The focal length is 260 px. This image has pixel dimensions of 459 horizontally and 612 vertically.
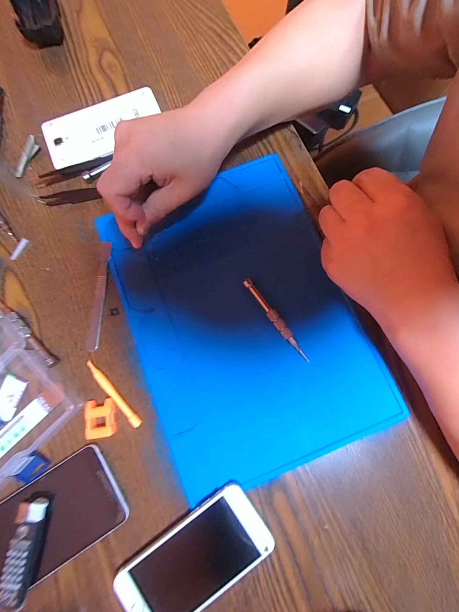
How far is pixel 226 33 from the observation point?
0.350 meters

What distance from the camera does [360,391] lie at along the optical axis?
262 millimetres

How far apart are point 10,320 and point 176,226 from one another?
0.661 feet

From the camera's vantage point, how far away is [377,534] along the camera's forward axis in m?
0.236

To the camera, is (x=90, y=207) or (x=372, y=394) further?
(x=90, y=207)

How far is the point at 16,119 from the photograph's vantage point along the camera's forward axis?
0.330 metres

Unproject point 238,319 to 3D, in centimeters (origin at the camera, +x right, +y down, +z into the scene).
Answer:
(1.0, 1.5, 27.9)

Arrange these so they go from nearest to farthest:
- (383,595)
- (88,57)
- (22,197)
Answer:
(383,595)
(22,197)
(88,57)

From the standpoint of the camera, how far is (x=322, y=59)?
254mm

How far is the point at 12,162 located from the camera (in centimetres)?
31.8

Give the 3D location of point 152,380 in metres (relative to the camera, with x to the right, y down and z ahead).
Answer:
(-0.080, 0.076, 0.263)

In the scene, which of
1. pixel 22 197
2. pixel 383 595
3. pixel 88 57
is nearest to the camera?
pixel 383 595

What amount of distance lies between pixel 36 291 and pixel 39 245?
2.16 inches

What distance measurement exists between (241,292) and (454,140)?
0.710 ft

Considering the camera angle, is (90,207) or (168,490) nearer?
(168,490)

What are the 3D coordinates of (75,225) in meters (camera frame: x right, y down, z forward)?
(-0.179, -0.094, 0.298)

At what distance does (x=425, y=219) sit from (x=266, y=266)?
0.142m

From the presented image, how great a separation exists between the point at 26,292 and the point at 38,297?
0.015 meters

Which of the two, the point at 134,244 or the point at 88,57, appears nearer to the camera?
the point at 134,244

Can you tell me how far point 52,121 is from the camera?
0.315m

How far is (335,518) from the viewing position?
0.239 metres

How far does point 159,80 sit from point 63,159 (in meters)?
0.163

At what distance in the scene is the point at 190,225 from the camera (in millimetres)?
291
